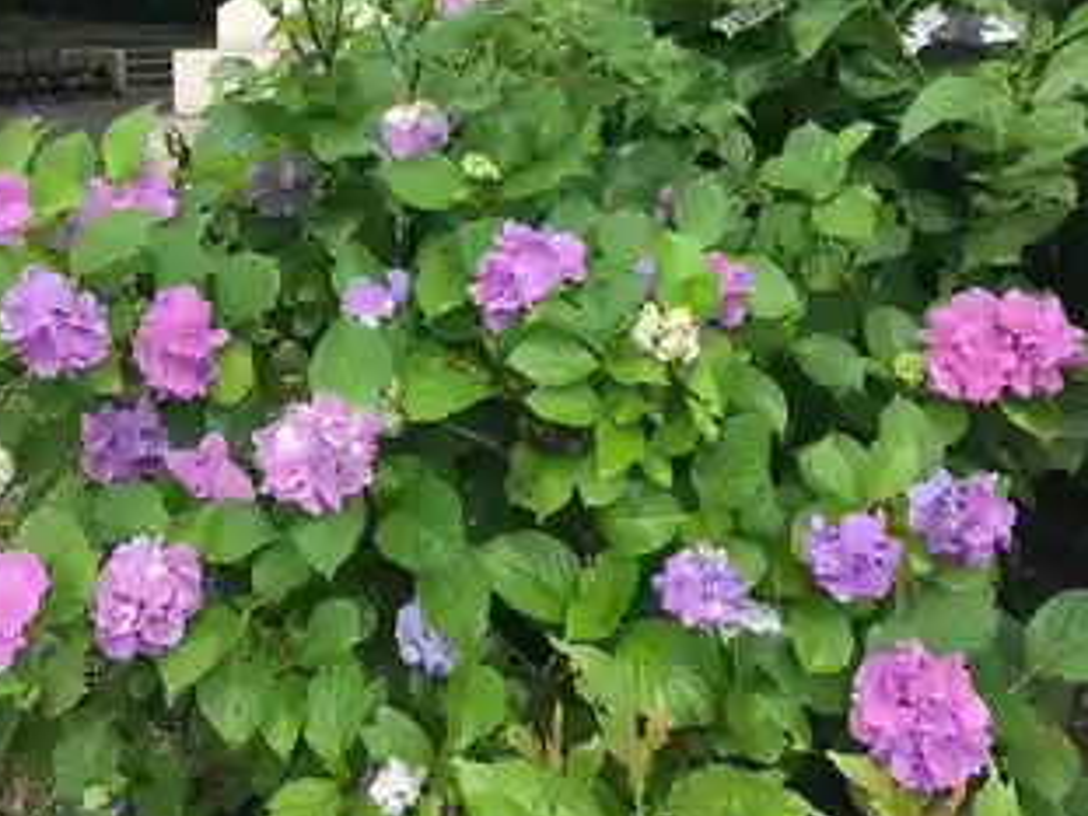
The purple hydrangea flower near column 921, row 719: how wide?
Approximately 0.4 feet
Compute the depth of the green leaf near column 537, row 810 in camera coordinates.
Approximately 6.1 feet
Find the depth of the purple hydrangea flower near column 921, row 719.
Approximately 6.5 feet
